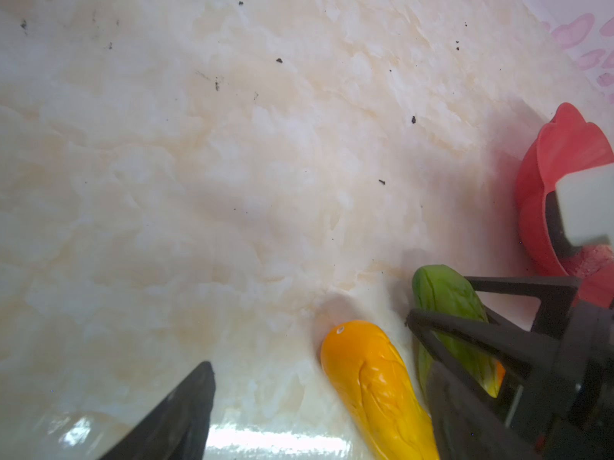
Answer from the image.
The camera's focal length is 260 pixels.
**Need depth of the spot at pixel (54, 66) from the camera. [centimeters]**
It's roughly 14.5 cm from the lens.

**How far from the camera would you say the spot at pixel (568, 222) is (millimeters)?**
It's about 115 mm away.

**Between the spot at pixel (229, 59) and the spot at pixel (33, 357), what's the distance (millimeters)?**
Roughly 191 mm.

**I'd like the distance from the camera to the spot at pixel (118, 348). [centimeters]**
Roughly 13.5 cm from the viewpoint.

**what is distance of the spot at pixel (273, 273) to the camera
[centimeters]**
About 17.2 cm.

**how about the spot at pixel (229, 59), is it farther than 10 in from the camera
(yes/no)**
No

